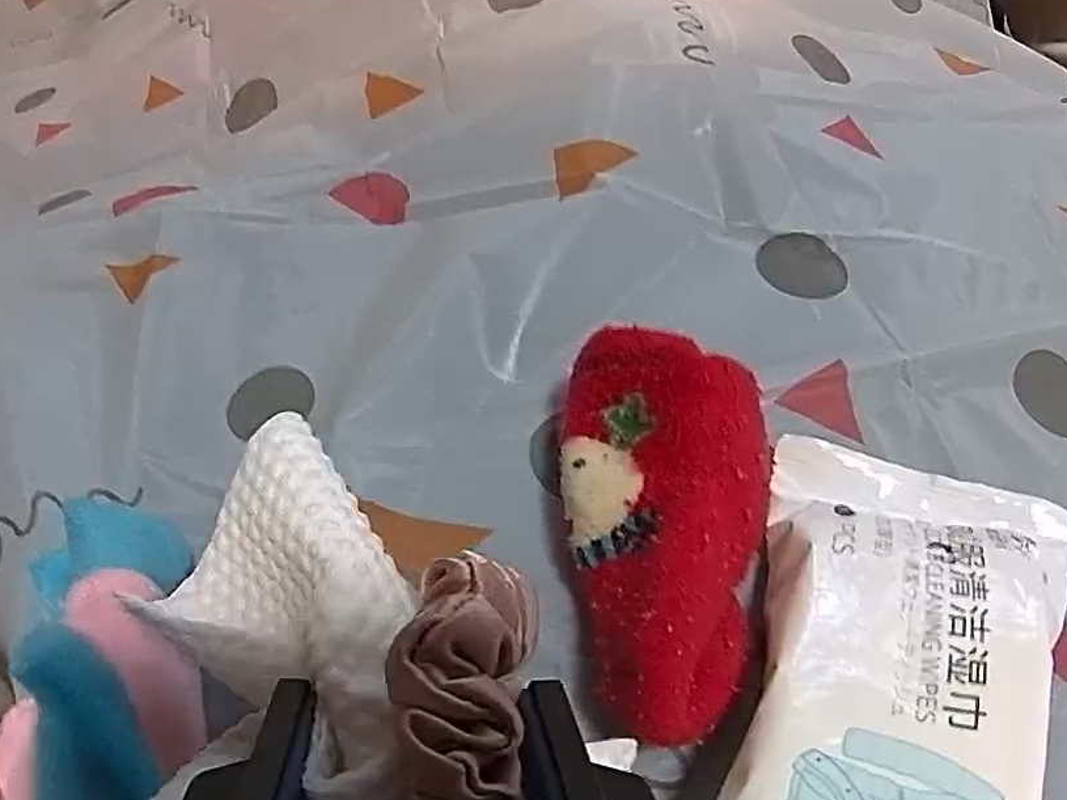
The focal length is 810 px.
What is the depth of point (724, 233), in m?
0.241
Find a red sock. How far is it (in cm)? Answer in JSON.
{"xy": [664, 444], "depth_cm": 16.9}
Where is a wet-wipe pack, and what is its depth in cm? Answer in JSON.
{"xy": [889, 763], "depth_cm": 12.3}
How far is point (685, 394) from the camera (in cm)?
16.9
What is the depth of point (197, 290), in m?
0.272
